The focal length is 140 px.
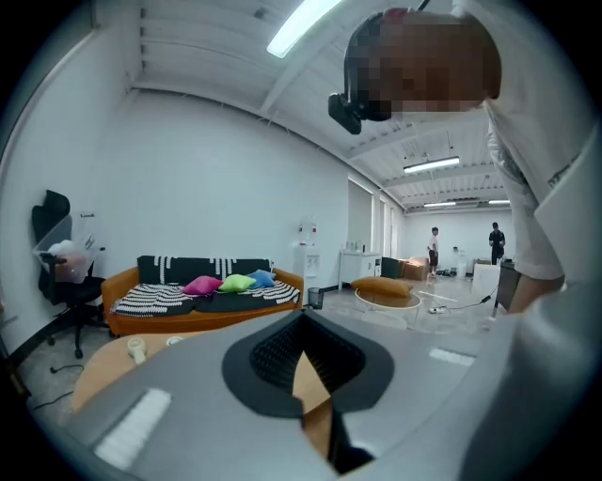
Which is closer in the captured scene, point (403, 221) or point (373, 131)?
point (373, 131)

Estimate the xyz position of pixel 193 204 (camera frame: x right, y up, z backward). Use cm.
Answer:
(-121.0, 40.4, -132.2)

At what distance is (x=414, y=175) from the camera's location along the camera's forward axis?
307.8 cm

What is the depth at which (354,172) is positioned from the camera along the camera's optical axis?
10.353 feet

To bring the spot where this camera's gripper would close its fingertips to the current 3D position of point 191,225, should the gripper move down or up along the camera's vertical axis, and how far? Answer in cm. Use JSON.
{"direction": "up", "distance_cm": 21.5}

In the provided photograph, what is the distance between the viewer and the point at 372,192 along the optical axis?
12.427 ft

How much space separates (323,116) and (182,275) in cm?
286.1

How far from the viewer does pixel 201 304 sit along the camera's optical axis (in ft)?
2.917

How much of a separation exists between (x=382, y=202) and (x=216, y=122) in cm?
489.5

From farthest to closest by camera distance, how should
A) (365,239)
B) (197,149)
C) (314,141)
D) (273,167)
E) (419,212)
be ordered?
(419,212)
(365,239)
(314,141)
(273,167)
(197,149)

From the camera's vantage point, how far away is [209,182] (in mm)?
1415

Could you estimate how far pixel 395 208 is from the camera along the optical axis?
16.301ft

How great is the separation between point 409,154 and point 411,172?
939mm

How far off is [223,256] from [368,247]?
11.326 ft

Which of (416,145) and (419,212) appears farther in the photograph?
(419,212)

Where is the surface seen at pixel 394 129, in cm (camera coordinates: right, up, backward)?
(156.0, 189.9, -178.5)

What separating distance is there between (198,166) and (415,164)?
12.138ft

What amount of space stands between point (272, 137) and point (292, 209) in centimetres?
116.8

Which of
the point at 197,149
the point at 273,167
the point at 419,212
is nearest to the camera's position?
the point at 197,149

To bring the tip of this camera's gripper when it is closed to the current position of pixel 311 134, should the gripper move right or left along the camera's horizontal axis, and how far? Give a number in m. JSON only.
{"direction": "right", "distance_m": 0.149}

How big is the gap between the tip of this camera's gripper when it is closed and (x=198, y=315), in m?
1.119

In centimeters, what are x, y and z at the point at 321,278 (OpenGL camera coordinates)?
(33.0, -67.4, -245.4)

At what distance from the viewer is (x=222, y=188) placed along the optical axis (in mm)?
1513

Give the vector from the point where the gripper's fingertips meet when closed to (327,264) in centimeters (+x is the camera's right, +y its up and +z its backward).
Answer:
(45.5, -38.5, -244.9)

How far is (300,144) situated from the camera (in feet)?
7.164

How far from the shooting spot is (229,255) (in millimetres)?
1569

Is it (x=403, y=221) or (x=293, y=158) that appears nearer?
(x=293, y=158)
